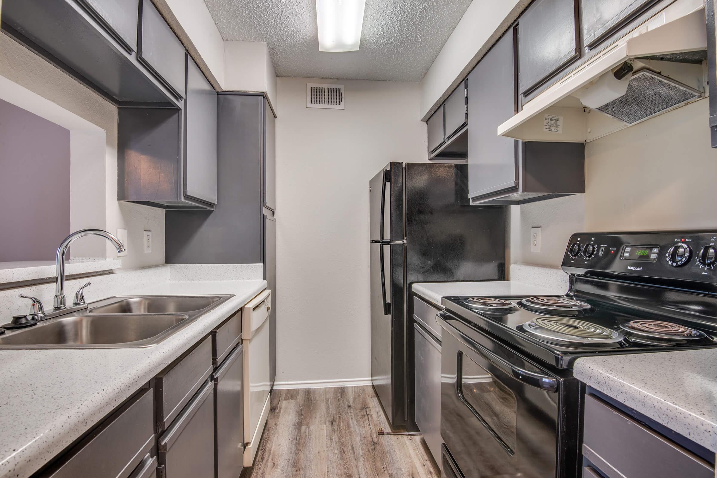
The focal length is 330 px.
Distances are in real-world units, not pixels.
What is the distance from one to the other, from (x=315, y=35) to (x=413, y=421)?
2527 millimetres

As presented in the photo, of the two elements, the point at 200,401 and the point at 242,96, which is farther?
the point at 242,96

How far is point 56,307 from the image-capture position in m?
1.12

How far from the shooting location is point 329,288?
2.71 meters

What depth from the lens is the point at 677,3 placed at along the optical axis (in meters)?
0.83

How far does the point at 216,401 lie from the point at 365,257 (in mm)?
1686

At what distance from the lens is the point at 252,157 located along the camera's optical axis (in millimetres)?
2211

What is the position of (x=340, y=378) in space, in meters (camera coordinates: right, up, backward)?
(-0.15, -1.14, -2.71)

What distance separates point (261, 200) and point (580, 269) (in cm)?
181

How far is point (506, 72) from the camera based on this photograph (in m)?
1.54

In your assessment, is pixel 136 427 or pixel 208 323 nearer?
pixel 136 427

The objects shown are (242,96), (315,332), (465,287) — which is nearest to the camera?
(465,287)

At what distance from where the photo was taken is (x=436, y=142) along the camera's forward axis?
101 inches

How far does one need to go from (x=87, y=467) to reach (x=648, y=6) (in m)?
1.65

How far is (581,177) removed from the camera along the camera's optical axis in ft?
4.85

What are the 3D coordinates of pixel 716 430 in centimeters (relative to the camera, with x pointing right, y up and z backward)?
(49, -26, -46)

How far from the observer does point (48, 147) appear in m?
1.46

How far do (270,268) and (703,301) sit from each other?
7.15 feet

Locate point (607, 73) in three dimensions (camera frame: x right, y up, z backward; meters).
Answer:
(0.71, 0.47, -0.94)

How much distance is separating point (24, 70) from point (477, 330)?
183cm

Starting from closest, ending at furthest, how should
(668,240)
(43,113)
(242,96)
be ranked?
(668,240) → (43,113) → (242,96)

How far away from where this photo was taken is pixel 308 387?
2660mm
